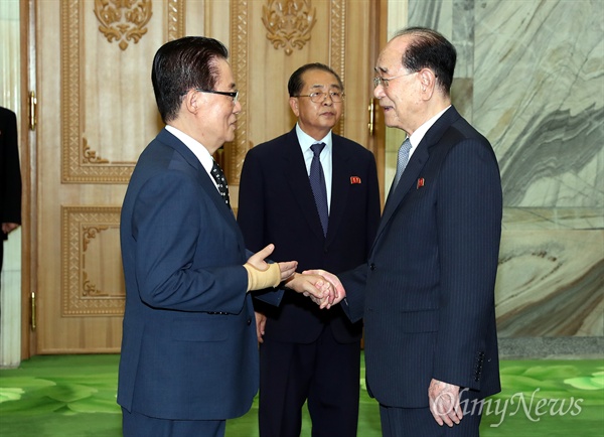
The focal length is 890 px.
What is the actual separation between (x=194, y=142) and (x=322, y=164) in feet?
5.23

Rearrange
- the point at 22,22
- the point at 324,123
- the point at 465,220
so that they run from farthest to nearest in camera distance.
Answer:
the point at 22,22 > the point at 324,123 > the point at 465,220

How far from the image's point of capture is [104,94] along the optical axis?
641 centimetres

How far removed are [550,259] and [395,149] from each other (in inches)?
55.4

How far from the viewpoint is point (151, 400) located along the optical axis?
2.55 meters

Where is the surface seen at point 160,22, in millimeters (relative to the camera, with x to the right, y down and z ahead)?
(-1014, -1403, 6383)

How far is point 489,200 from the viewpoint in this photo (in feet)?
8.34

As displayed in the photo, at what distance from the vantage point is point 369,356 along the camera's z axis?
2.86 meters

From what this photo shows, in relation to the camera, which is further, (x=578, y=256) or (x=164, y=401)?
(x=578, y=256)

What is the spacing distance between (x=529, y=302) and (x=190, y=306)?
177 inches

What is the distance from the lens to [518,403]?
538cm

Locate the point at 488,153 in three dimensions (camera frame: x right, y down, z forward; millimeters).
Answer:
(543, -189, 2592)

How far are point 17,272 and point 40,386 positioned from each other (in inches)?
38.0

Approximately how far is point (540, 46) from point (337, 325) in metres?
3.31

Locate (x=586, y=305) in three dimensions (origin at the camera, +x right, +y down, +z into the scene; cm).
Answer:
(210, 64, 659)

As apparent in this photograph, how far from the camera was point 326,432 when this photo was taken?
406 cm

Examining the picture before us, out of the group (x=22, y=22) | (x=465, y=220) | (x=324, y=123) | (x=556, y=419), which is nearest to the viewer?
(x=465, y=220)

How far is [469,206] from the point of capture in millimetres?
2529

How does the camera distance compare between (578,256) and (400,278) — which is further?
(578,256)

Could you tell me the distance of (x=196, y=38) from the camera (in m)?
2.72

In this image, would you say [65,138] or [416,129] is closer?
[416,129]

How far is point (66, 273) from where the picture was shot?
6457 mm

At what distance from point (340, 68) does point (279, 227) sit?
2675 millimetres
